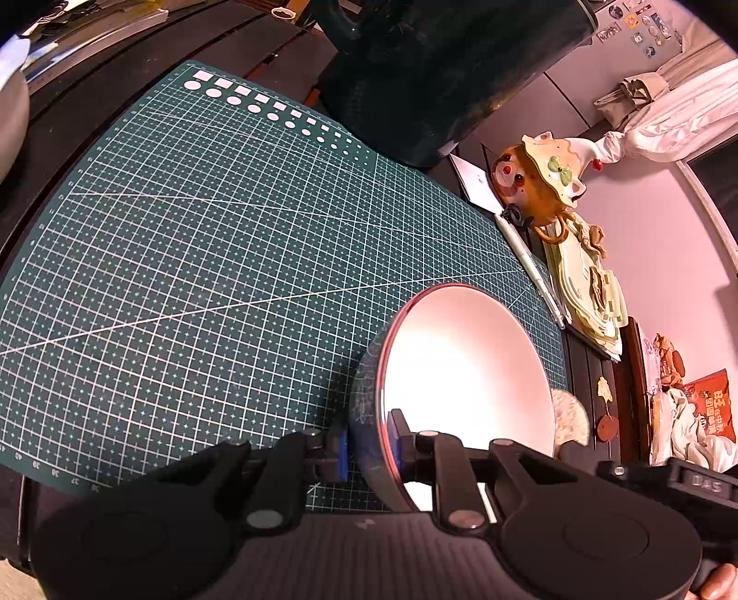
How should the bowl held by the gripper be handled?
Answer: Grip the rim gently and avoid dropping it.
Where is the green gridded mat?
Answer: The green gridded mat is lying on the dark table.
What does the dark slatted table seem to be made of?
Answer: The table seems to be made of dark-stained wood.
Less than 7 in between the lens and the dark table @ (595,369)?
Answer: No
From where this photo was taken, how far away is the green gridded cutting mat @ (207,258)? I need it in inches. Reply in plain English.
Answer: Relative to the camera, the green gridded cutting mat @ (207,258) sits at a depth of 6.0 in.
